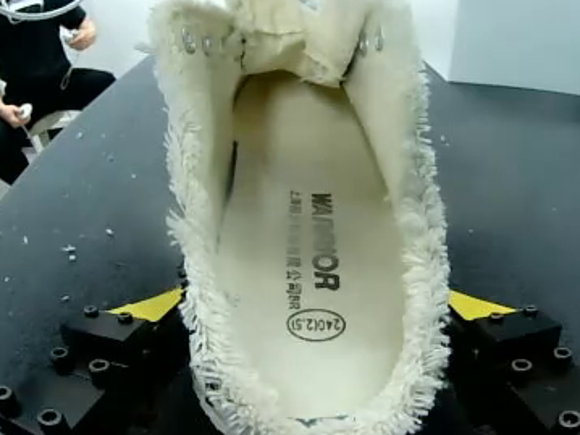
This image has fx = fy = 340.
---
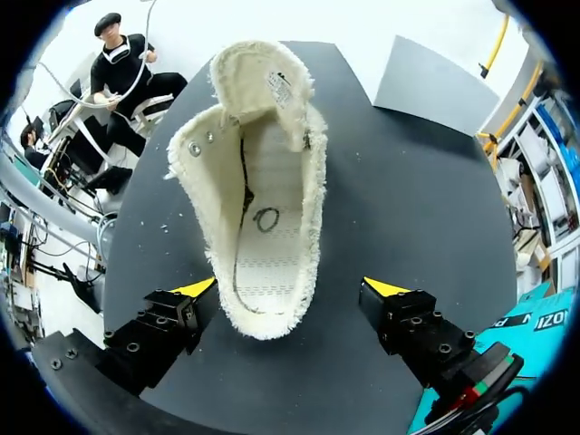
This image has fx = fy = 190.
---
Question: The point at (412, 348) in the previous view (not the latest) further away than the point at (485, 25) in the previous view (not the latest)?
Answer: No.

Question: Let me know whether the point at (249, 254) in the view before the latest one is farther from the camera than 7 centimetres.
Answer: Yes.

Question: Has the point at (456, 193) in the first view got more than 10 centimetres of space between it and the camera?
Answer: Yes.

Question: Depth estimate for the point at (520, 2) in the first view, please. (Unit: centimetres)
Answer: That's 23.5 centimetres.

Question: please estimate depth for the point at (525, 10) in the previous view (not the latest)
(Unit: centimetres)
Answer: It's roughly 24.0 centimetres from the lens.

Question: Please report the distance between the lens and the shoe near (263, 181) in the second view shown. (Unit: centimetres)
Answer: 19.5 centimetres from the camera.

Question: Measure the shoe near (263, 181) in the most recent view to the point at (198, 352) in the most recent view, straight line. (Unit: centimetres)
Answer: Roughly 18.8 centimetres.

